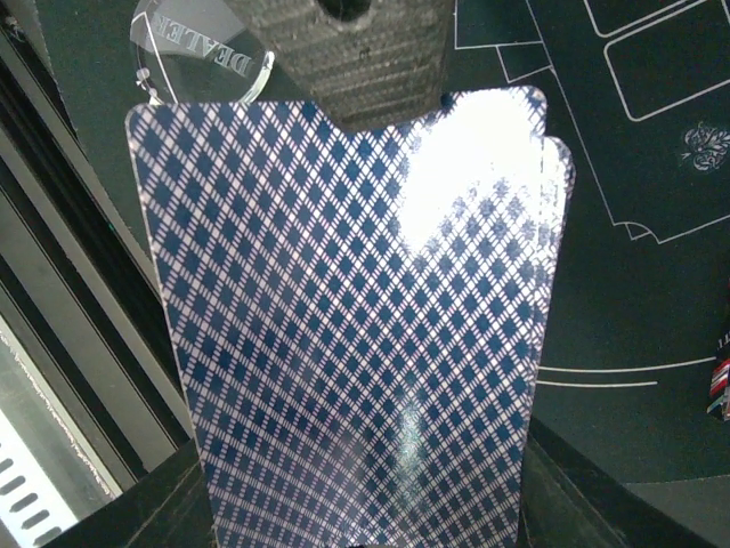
Which is nearer to the camera, would you say: the spot at (61, 170) or the spot at (660, 241)?
Answer:
The spot at (660, 241) is nearer.
What's the z-distance of the spot at (123, 473) from the camera (m)?
Answer:
Roughly 0.225 m from the viewpoint.
What's the as-the-crow-flies distance from the spot at (505, 66) to the spot at (123, 114) (m)?
Answer:
About 0.168 m apart.
I want to know how far the spot at (505, 66) is from the camera. Measure in m.
Answer:
That's 0.181 m.
What is the direct line distance between the spot at (178, 432) and the spot at (61, 170) (m)?
Answer:
Somewhere around 0.140 m.
